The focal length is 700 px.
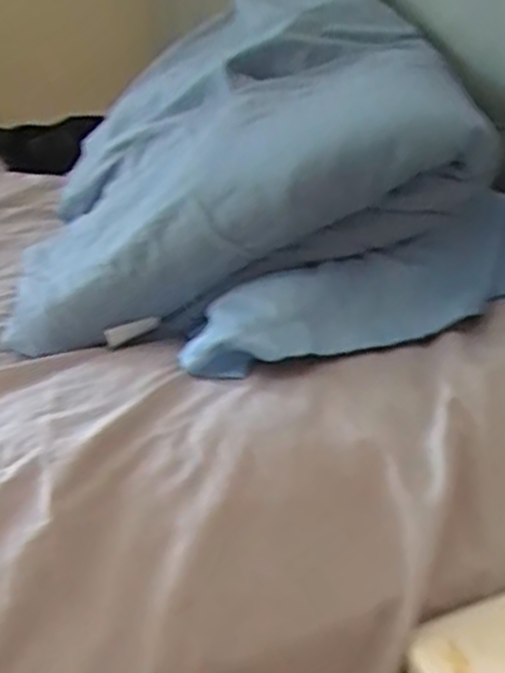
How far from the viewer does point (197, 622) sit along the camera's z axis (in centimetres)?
43.7

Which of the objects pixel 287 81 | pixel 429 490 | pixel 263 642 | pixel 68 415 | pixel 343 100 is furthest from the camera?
pixel 287 81

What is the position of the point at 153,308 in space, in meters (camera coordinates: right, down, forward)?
(-0.096, -0.027, 0.682)

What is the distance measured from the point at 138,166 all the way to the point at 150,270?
0.199 metres

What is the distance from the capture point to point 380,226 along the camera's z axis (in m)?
0.646

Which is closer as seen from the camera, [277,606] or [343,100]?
[277,606]

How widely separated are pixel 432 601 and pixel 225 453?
0.178 m

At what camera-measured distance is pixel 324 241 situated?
2.141ft

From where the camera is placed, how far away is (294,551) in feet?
1.535

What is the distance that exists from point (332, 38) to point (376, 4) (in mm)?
103

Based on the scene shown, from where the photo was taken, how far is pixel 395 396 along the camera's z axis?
55.5 centimetres

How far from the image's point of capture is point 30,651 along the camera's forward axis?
0.421m

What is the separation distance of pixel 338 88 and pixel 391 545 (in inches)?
17.60

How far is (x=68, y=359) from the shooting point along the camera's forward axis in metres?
0.673

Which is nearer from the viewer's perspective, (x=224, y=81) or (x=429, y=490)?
(x=429, y=490)

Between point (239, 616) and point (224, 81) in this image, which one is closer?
point (239, 616)

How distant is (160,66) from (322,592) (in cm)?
72.1

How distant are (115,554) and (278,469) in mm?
127

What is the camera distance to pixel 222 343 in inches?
23.50

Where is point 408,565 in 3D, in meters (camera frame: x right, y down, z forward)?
(0.107, 0.156, 0.466)

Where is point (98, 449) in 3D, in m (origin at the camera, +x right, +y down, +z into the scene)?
(-0.115, 0.084, 0.519)

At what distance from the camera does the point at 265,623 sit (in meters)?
0.445

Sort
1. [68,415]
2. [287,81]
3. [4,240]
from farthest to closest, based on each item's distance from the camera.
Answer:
[4,240] > [287,81] > [68,415]
